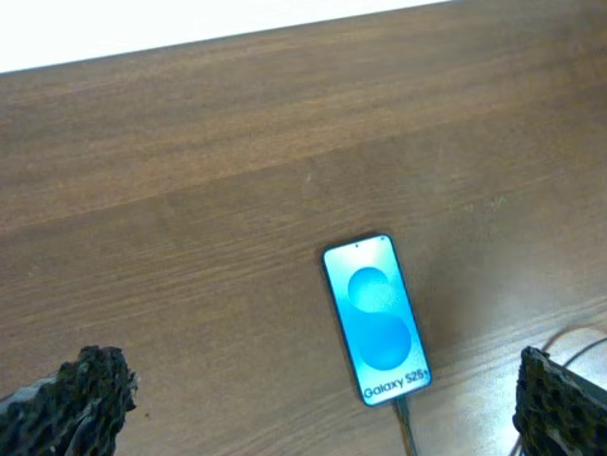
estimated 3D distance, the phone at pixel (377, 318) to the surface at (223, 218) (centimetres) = 18.2
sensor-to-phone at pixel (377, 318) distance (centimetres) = 40.7
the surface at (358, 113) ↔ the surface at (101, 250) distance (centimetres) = 29.2
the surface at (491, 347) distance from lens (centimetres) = 42.8
